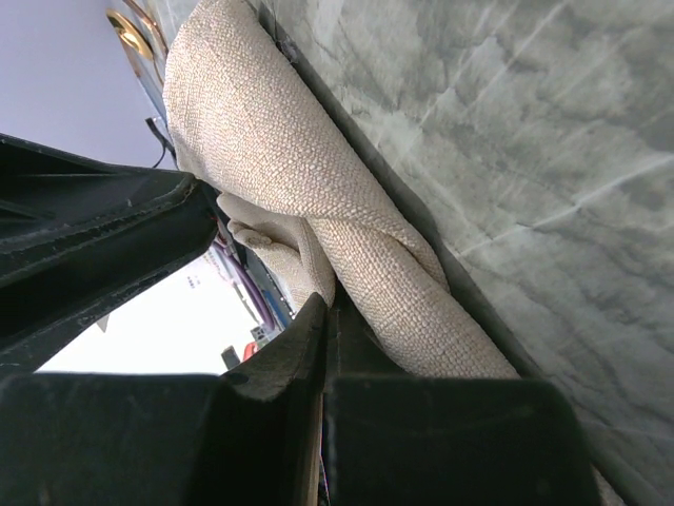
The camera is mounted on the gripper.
(1) Which would the camera see as farther away: the napkin at (274,148) or point (538,59)?
Solution: napkin at (274,148)
(2) Compare the depth of point (178,225) and point (402,238); which is closer to the camera?
Solution: point (402,238)
(3) I'd like the distance from the camera to point (240,150). Report lengths in cm. Leave out the unit.
Solution: 10.0
(4) depth of point (95,225)
Report lengths in cm. Leave out the unit.
Solution: 10.3
(5) In terms of distance from the camera, does point (255,408) exceed point (447,373)? Return a boolean.
Solution: False
